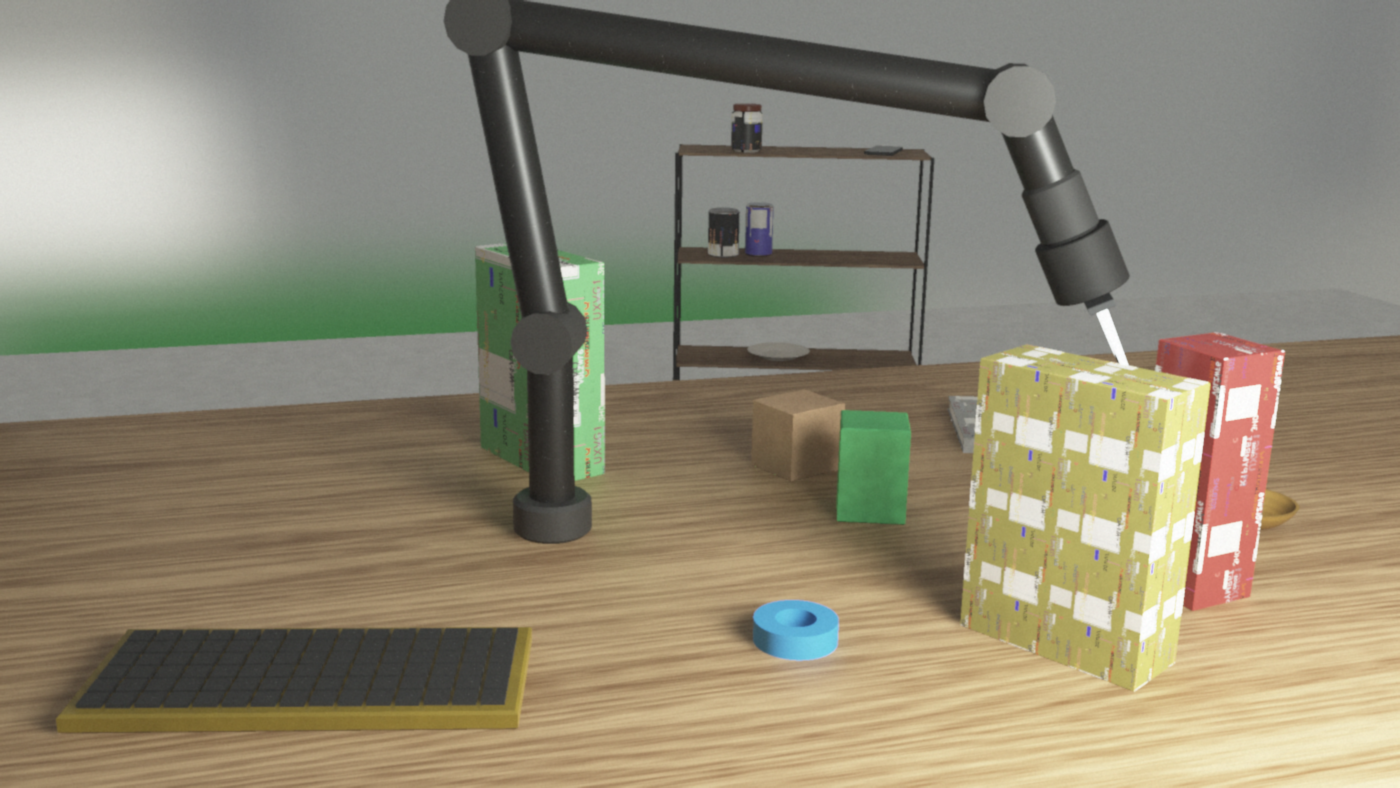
What distance is the keyboard @ (305,680) from the camera at? Use cm. Roughly is fine. Number only.
94
Between the block @ (873,467) and the box @ (1082,510), which is nearer the lens?
box
Which of the spot at pixel (534,458) and the spot at pixel (1071,577) is at the greater distance from the camera?
spot at pixel (534,458)
Which is closest to the camera between the spot at pixel (1331,507) and the spot at pixel (1068,161)?
spot at pixel (1068,161)
the camera and the spot at pixel (1035,557) more than 60 centimeters apart?
Yep
